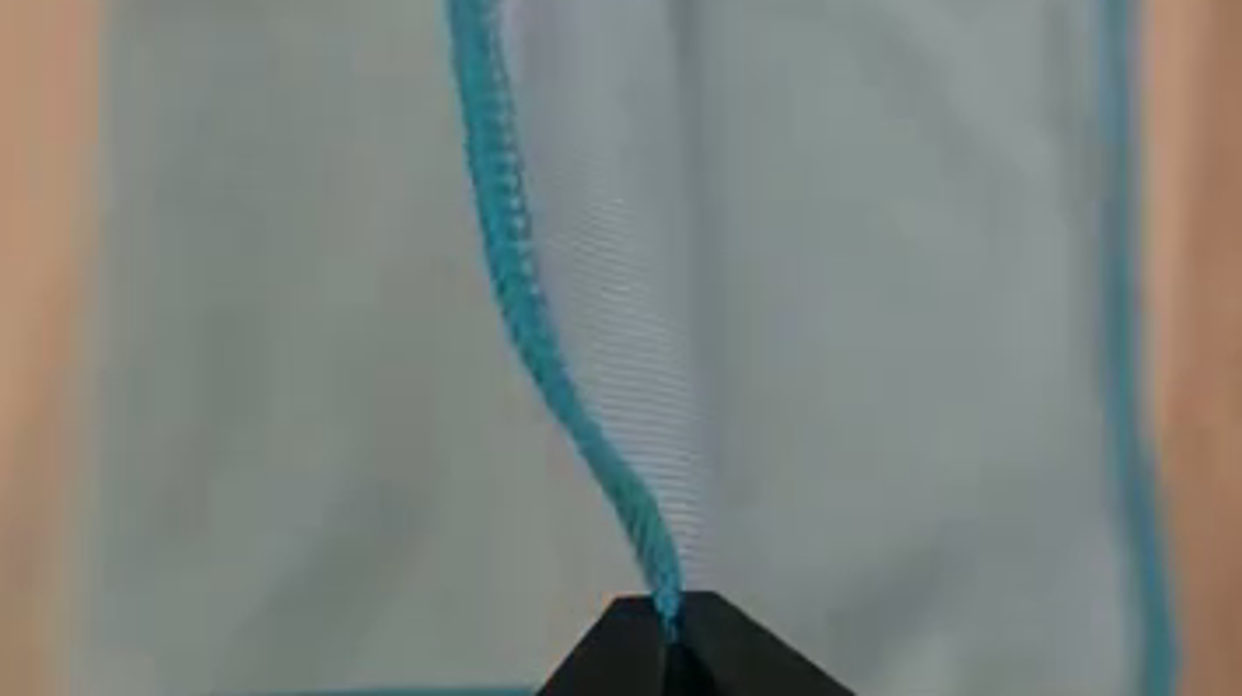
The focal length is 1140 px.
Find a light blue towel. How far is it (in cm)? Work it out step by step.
Location: (621, 267)
Endpoints: (99, 293), (1131, 293)
Apparent span = 1131 − 99 = 1032 px
Real span ≈ 20.3 cm
Depth = focal length × real span / apparent span = 1140 × 20.3 / 1032 = 22.4 cm
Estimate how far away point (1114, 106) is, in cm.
23.3
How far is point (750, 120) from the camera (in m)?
0.230
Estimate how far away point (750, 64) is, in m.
0.232
